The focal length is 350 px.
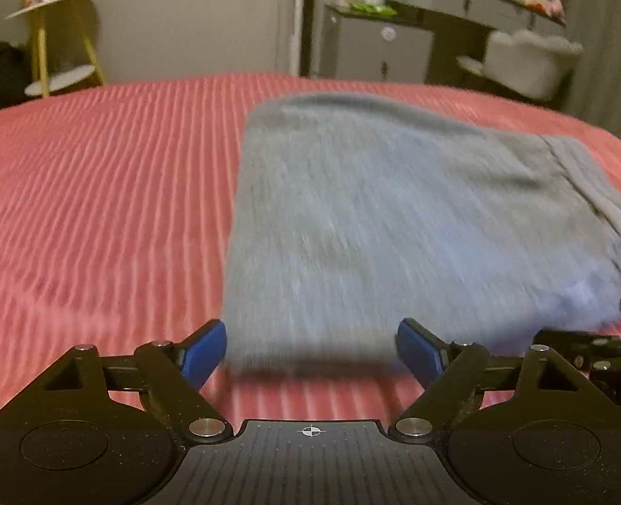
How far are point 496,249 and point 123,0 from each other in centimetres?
193.6

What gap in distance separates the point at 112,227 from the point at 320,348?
0.645 ft

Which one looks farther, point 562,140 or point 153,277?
point 562,140

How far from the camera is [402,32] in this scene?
1.175 metres

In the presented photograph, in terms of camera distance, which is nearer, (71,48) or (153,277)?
(153,277)

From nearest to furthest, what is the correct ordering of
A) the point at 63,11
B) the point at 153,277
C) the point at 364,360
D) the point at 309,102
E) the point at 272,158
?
the point at 364,360 < the point at 153,277 < the point at 272,158 < the point at 309,102 < the point at 63,11

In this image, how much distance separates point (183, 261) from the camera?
0.750ft

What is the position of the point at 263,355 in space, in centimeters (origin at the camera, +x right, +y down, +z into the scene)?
(-2.2, 4.8, 15.9)

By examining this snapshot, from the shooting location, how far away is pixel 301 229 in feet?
0.705

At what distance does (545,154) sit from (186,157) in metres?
0.351

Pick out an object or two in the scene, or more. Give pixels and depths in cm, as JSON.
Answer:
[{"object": "white chair", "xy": [529, 62], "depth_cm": 105.5}, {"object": "yellow side table", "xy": [56, 39], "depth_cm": 121.9}, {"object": "red ribbed bedspread", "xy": [74, 193], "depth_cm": 27.5}, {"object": "grey pants", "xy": [402, 222], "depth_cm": 21.7}, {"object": "grey cabinet", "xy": [379, 48], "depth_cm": 122.3}]

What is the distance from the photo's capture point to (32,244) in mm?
225

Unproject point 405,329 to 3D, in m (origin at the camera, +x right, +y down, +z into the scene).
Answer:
(0.036, 0.029, 0.128)

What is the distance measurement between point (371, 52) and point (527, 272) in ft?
4.363

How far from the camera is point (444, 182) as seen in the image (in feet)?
0.863

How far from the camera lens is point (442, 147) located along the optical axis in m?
0.295

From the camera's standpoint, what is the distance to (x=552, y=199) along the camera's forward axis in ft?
0.799

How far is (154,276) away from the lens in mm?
218
